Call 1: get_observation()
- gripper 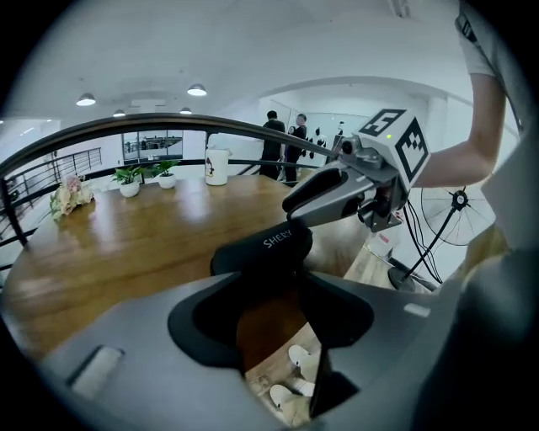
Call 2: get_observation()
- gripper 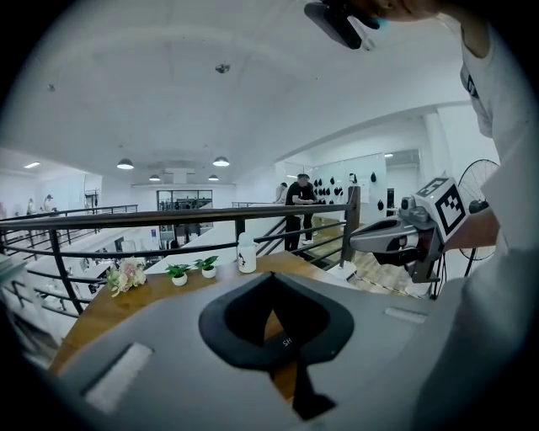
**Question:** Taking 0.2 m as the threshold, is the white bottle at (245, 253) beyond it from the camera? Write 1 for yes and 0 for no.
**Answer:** 1

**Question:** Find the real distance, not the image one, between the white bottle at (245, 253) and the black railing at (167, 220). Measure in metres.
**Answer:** 0.438

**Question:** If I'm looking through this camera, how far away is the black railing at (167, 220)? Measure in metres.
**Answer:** 0.543

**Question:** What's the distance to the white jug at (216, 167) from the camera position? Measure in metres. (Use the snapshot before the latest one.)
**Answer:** 0.407

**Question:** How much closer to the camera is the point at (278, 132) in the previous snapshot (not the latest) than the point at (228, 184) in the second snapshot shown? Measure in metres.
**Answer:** 4.691

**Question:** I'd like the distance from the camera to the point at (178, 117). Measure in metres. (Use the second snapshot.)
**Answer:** 2.100

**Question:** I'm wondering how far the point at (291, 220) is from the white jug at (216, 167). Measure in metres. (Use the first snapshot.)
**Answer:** 0.375

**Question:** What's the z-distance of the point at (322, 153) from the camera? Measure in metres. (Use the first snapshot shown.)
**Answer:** 1.221

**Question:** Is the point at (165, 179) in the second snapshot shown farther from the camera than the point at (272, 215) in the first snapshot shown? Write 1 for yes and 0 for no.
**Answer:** 1

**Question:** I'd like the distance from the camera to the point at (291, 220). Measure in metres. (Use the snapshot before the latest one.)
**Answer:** 0.143

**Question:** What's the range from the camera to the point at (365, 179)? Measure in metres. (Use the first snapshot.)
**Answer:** 0.119

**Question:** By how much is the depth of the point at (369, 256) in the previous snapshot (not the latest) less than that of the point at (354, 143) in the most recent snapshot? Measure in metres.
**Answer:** 1.577

